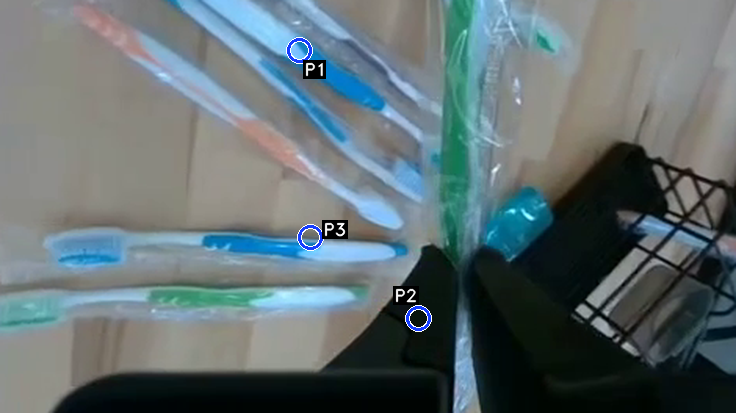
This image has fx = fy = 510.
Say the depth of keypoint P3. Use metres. approx. 0.29 m
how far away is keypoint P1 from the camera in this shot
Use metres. approx. 0.24 m
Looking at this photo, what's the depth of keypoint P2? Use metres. approx. 0.07 m
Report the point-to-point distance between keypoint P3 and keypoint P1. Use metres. approx. 0.10 m
